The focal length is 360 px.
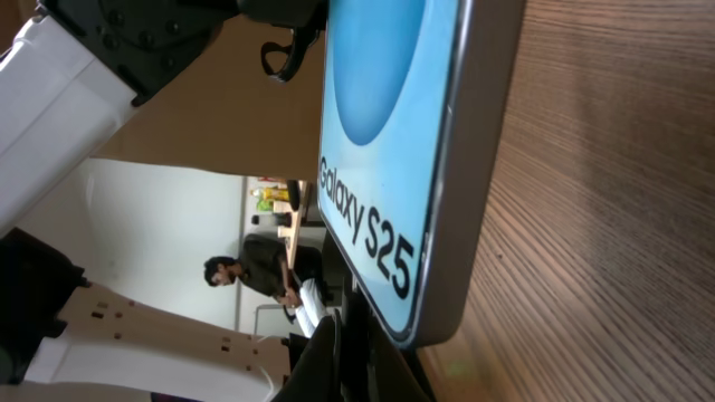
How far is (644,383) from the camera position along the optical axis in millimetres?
186

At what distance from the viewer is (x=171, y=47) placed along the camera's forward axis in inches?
7.12

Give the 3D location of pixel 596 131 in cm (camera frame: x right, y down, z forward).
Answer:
(14.8, -4.2, 22.0)

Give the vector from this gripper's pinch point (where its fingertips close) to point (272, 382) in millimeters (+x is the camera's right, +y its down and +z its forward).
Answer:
(-75, 134, 238)

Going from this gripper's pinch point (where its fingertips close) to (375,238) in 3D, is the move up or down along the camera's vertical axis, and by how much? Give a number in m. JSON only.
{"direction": "up", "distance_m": 0.028}

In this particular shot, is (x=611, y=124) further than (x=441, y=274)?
Yes

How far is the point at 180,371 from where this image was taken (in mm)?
302

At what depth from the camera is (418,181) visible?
47mm

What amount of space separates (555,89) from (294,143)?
2.001 feet

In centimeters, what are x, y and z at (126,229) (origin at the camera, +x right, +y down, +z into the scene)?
(-180.7, 23.6, 285.9)

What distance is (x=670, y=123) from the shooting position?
181mm

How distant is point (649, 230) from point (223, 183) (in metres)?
2.927

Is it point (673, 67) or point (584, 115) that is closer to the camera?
point (673, 67)

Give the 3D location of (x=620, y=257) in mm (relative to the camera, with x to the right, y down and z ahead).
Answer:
(149, 32, 201)

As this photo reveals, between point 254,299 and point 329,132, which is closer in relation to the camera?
point 329,132

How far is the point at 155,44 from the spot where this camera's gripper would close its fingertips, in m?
0.168

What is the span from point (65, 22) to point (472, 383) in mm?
379

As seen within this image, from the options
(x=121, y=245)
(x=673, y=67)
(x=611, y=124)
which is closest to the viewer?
(x=673, y=67)

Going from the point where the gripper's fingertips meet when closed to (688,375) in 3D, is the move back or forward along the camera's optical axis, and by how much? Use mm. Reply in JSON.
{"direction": "forward", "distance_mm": 73}

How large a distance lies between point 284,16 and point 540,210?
222mm

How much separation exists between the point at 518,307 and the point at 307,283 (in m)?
2.545

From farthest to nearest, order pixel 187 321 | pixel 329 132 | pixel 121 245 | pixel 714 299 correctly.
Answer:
pixel 121 245
pixel 187 321
pixel 714 299
pixel 329 132

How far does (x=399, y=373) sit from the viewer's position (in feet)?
0.208

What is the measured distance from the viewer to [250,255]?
8.986ft

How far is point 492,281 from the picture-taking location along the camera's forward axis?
30.6 centimetres

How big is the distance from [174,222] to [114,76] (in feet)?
9.892

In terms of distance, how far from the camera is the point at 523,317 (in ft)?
0.880
